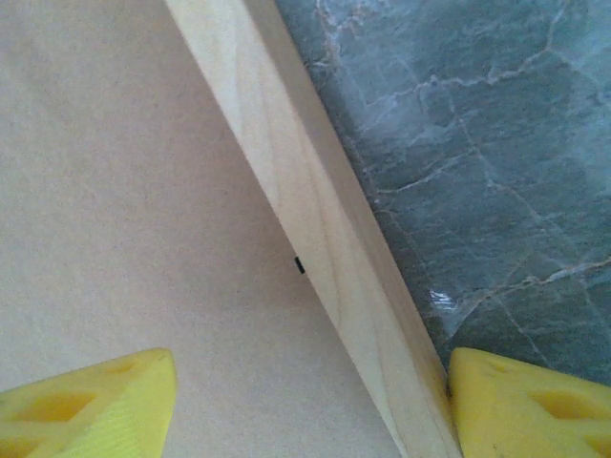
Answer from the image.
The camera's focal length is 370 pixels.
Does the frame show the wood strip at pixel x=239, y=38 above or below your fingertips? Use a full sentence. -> In the frame, the wood strip at pixel x=239, y=38 is above the fingertips.
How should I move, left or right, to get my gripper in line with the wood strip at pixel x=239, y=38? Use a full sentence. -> From the hand's current position, the wood strip at pixel x=239, y=38 is to the left.
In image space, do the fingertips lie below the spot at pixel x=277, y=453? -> No.
